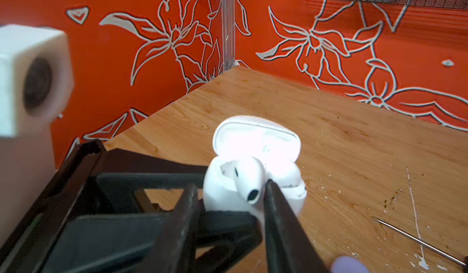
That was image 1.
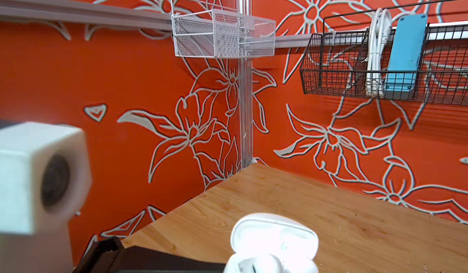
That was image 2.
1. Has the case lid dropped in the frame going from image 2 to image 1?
No
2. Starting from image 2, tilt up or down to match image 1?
Down
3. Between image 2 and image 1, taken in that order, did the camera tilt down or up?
Down
